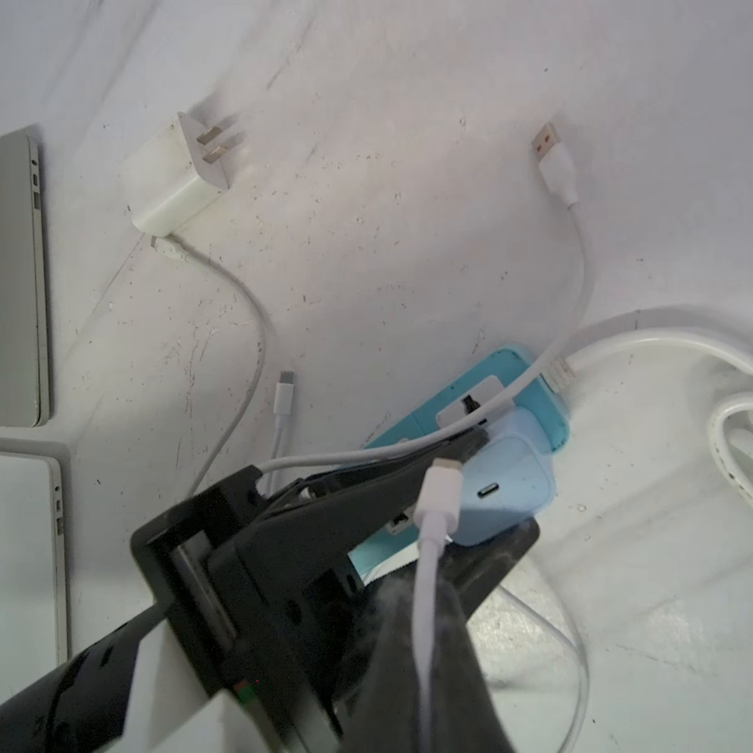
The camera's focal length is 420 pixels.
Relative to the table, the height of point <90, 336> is zero centimetres.
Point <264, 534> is twelve centimetres above the table.
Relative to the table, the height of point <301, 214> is zero centimetres.
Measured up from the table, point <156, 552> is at twelve centimetres.
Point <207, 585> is twelve centimetres above the table.
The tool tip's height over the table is thirteen centimetres.
